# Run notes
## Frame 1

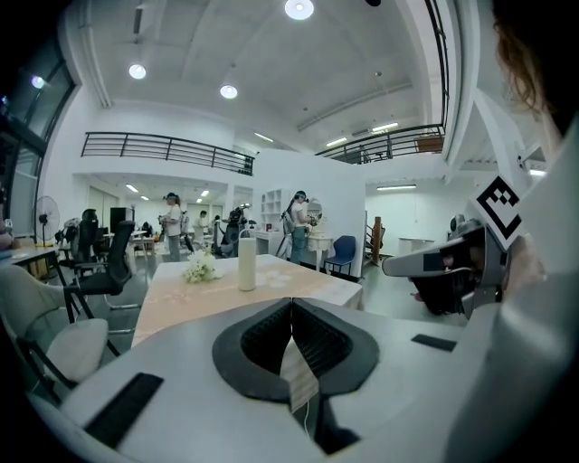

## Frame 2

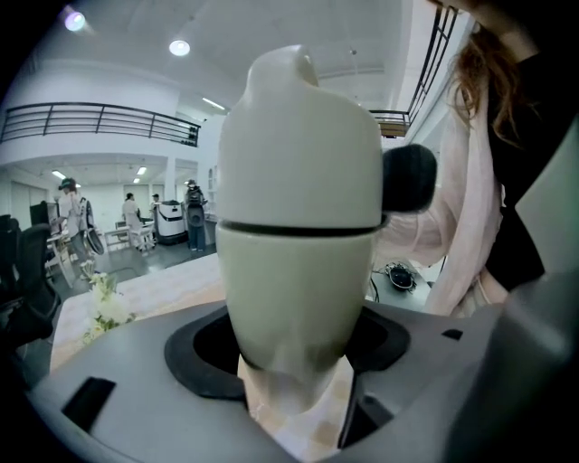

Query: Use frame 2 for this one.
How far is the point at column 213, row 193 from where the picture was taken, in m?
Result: roughly 2.93 m
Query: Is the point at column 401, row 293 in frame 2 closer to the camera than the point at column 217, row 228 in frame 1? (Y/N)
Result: Y
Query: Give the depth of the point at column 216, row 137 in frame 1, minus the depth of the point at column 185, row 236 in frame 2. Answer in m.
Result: 1.09 m
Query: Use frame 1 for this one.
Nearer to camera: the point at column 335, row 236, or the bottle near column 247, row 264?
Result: the bottle near column 247, row 264
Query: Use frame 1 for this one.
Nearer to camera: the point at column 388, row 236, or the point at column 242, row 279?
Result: the point at column 242, row 279
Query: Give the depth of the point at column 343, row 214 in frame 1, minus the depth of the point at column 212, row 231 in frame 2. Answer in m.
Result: -0.46 m
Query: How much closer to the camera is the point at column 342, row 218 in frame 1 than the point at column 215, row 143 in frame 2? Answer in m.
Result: 0.51 m
